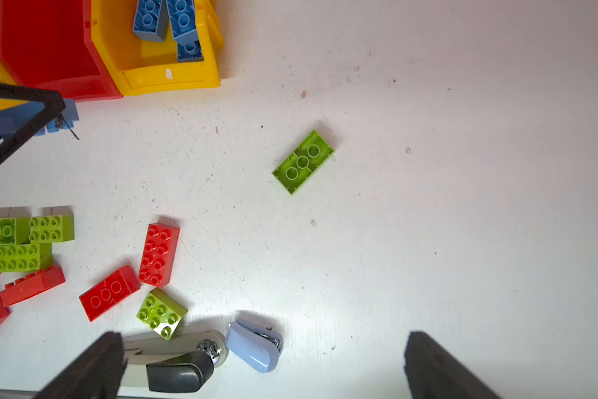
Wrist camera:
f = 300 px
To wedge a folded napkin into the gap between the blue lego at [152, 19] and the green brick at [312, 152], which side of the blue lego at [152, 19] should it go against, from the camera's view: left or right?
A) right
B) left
A) right
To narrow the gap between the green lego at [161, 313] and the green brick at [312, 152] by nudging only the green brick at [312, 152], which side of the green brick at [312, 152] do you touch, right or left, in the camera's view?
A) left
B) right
B) right
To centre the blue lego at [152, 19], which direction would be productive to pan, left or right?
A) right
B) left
B) left
